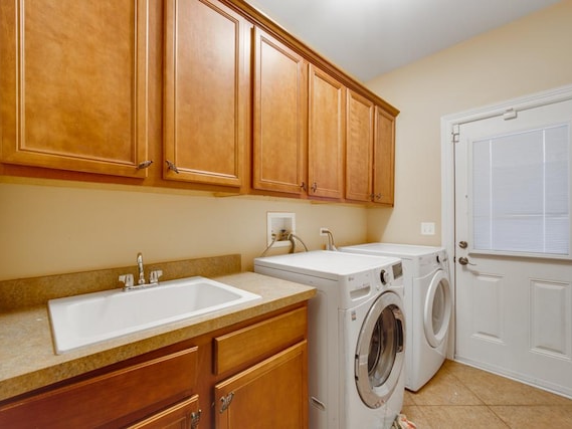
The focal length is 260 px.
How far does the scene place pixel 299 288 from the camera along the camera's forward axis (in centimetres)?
122

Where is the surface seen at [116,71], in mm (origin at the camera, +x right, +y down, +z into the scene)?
(-618, -520, 962)

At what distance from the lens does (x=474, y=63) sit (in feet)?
7.14

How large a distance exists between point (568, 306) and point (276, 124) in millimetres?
2307

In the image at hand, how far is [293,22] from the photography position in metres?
2.01

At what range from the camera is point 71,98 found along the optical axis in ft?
2.87

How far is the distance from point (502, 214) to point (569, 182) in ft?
1.38

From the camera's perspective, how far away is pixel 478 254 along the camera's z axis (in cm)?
215

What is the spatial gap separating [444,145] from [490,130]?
1.07ft

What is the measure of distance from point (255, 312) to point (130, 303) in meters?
0.59

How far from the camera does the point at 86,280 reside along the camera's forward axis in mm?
1143

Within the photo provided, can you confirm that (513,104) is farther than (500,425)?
Yes

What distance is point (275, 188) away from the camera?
1.50 metres

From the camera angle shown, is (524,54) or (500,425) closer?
(500,425)

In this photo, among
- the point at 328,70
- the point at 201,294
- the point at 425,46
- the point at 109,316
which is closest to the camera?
the point at 109,316

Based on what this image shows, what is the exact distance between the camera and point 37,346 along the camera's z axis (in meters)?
0.70

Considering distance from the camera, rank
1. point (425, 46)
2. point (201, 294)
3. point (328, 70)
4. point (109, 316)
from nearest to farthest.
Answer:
point (109, 316) → point (201, 294) → point (328, 70) → point (425, 46)

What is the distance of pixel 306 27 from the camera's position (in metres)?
2.06

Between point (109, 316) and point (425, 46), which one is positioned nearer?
point (109, 316)

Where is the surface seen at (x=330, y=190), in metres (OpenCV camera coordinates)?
(0.32, -0.17, 1.87)

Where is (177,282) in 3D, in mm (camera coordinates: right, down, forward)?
(-543, 343, 1323)

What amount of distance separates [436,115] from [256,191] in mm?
1966

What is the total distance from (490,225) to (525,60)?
1260mm
